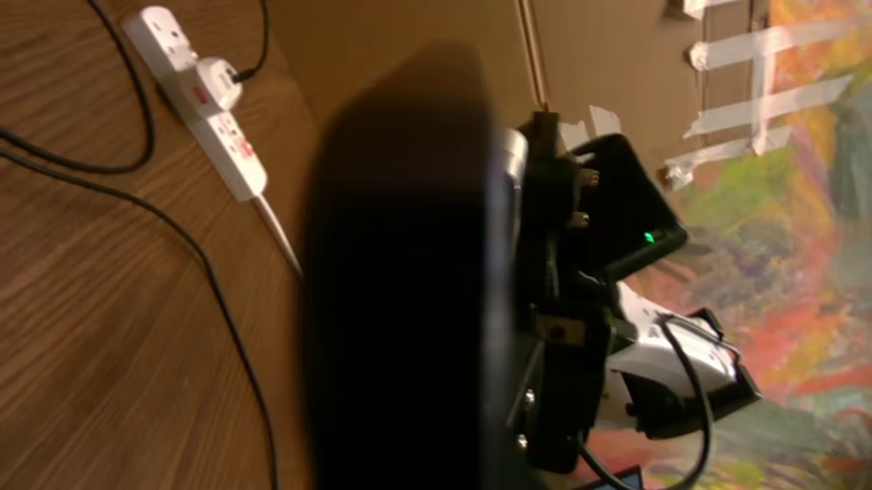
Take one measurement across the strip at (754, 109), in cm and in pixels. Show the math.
True span ≈ 30.6 cm
Opposite edges: (691, 126), (843, 87)
Span in pixels = √((843 - 691)² + (126 - 87)²) = 157 px
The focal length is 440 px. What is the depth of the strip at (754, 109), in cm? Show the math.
Depth = focal length × true span / span in pixels = 440 × 30.6 / 157 = 85.8 cm
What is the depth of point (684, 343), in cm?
35.5
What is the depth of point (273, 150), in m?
0.645
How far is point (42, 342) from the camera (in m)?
0.260
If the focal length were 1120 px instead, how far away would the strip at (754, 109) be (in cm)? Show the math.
Depth = focal length × true span / span in pixels = 1120 × 30.6 / 157 = 218.3 cm
